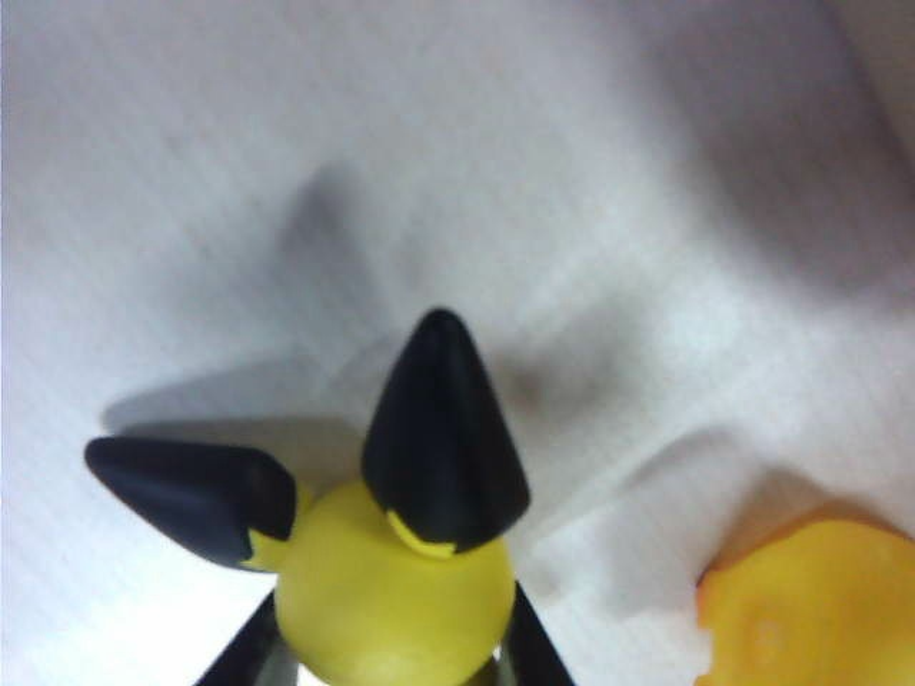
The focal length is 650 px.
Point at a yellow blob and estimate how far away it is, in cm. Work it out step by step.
Location: (373, 613)
Edge pixels: (284, 557), (495, 645)
Size in the image = √((495 − 284)² + (645 − 557)²) = 229 px
True size ≈ 3.0 cm
Distance from the camera = focal length × true size / size in the image = 650 × 3.0 / 229 = 8.5 cm
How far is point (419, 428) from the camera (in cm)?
7.2
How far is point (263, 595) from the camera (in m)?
0.112
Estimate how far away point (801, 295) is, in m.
0.097
